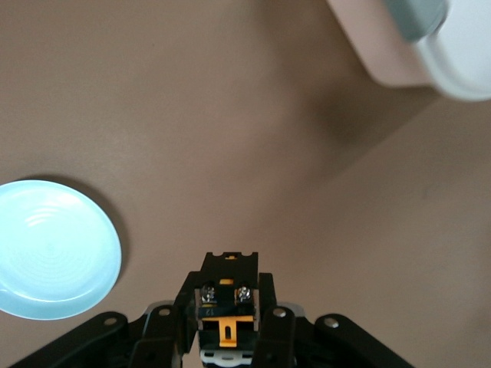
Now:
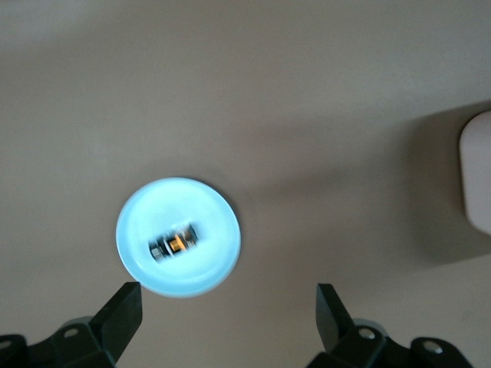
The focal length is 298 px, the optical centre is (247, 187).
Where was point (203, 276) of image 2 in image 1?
[100, 279]
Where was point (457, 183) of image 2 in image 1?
[346, 42]
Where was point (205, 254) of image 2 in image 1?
[88, 254]
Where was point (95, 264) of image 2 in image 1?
out of view
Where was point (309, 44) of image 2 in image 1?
out of view
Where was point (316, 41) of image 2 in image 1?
out of view
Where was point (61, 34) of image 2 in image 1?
out of view
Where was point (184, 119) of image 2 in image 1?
out of view
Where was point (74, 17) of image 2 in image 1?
out of view
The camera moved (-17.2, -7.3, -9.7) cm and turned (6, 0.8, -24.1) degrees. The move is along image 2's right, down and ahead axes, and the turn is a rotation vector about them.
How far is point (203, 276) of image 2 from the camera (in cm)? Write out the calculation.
Match in image 1: (100, 279)
Lens distortion: small
Without the rotation = (100, 279) rotated by (-6, -0.8, 24.1) degrees = (59, 242)
Disparity in x = 59 − 203 = -144 px
Pixels from centre = 59 − 247 = -188 px
Depth = (focal length × move right − pixels from centre × move ahead) ÷ disparity = (298 × (-17.2) − (-188) × (-9.7)) ÷ (-144) = (-5125.6 − 1823.6) ÷ (-144) = -6949.2 ÷ (-144) = 48.3 cm
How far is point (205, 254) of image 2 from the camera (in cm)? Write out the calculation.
Match in image 1: (88, 254)
Lens distortion: small
Without the rotation = (88, 254) rotated by (-6, -0.8, 24.1) degrees = (59, 213)
Disparity in x = 59 − 205 = -146 px
Pixels from centre = 59 − 247 = -188 px
Depth = (focal length × move right − pixels from centre × move ahead) ÷ disparity = (298 × (-17.2) − (-188) × (-9.7)) ÷ (-146) = (-5125.6 − 1823.6) ÷ (-146) = -6949.2 ÷ (-146) = 47.6 cm
